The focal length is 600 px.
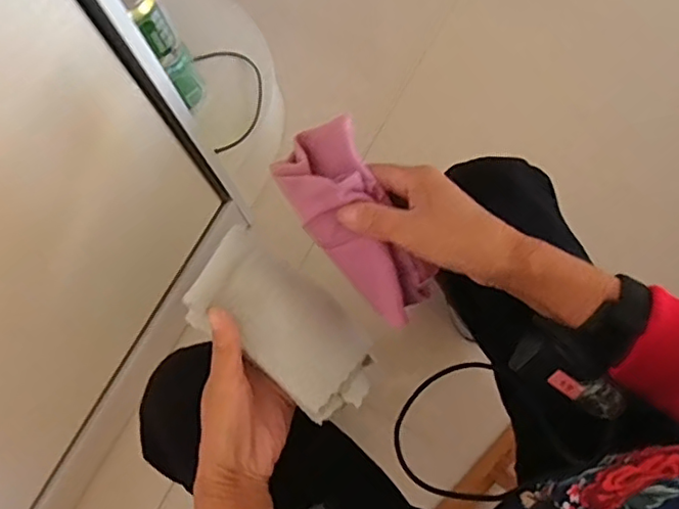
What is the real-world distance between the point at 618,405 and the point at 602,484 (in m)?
0.113

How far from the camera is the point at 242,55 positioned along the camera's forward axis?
0.925m

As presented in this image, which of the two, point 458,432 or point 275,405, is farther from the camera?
point 458,432

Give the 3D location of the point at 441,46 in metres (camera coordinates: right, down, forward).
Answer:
(0.221, -0.451, 1.295)

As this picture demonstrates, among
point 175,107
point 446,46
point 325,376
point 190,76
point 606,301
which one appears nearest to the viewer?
point 606,301

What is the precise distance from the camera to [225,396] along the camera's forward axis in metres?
0.425

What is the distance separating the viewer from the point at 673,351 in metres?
0.363

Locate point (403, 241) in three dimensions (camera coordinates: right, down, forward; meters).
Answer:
(0.043, -0.008, 0.399)

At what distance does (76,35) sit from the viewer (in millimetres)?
474

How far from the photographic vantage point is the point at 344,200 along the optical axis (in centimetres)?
41.1

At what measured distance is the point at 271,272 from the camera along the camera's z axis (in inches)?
17.89

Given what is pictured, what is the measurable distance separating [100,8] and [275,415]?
341mm

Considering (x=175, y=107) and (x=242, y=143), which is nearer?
(x=175, y=107)

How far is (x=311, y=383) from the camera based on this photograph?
0.437 meters

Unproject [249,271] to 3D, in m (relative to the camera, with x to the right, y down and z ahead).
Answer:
(-0.065, 0.012, 0.442)

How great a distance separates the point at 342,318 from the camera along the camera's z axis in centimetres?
47.9

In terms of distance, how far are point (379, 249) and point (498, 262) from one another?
0.270ft

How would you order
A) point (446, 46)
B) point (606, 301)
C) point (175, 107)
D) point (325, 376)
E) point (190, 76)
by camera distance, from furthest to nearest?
point (446, 46) > point (190, 76) > point (175, 107) > point (325, 376) > point (606, 301)

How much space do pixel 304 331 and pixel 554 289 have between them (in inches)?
7.12

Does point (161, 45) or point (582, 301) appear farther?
point (161, 45)

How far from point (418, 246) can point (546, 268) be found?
83mm

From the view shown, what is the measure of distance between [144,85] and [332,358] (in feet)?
1.047

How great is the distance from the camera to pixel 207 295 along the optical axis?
43.2 centimetres
